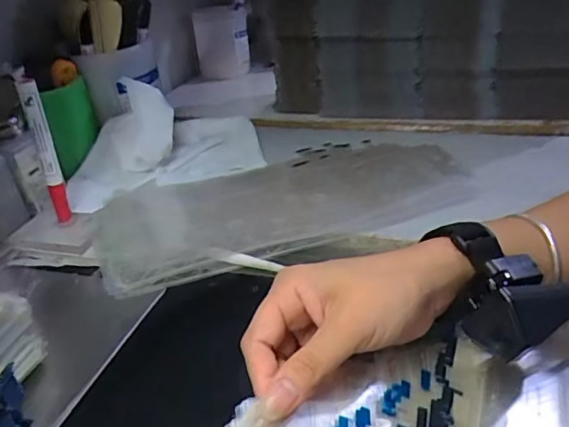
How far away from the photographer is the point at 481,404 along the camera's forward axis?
265mm

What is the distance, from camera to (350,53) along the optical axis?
2.159ft

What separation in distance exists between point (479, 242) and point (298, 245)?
19.1 cm

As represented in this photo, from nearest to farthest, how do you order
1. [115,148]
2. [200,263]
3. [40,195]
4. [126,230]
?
1. [200,263]
2. [126,230]
3. [40,195]
4. [115,148]

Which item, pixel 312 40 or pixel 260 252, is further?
pixel 312 40

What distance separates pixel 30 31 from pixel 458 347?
54.6 cm

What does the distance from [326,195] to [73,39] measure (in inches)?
13.67

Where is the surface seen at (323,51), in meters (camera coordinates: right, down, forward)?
(0.052, -0.216, 0.657)

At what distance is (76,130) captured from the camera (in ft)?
1.839

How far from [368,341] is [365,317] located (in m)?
0.012

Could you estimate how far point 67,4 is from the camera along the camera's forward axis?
55.2 cm

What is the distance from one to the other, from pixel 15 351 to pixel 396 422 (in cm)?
24.3

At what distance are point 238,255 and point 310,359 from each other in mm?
200

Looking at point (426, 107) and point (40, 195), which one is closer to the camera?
point (40, 195)

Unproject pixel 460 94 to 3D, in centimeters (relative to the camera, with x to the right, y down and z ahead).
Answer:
(22.3, -15.0, 62.0)

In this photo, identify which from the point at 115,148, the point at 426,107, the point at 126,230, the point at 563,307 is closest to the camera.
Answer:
the point at 563,307

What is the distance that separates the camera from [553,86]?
23.19 inches

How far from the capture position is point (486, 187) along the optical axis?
510 millimetres

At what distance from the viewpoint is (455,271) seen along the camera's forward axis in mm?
271

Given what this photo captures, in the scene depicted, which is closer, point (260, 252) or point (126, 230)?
point (260, 252)

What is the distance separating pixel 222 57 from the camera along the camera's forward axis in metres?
0.926

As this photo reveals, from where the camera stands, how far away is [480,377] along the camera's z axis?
0.280 m

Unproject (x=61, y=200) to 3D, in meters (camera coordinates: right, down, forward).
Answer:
(-0.224, -0.013, 0.491)
